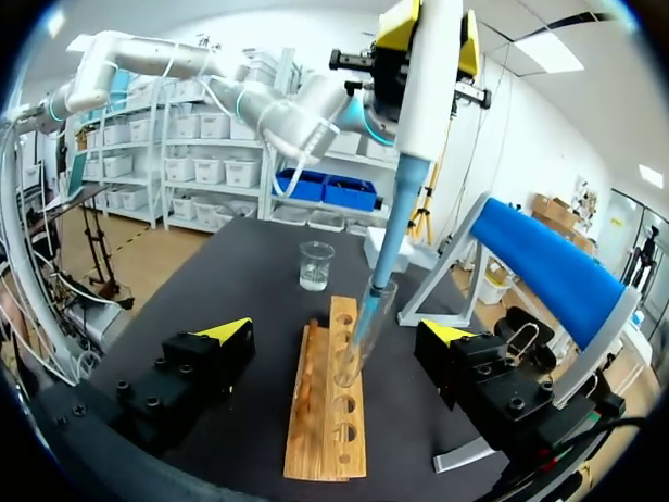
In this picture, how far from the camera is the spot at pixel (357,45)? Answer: Along the camera's viewing axis, the spot at pixel (357,45) is 160.0 centimetres out.
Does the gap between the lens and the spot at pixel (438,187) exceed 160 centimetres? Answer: yes
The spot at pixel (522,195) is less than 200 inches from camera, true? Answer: yes
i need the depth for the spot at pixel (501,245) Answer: The spot at pixel (501,245) appears at a camera distance of 24.3 centimetres.
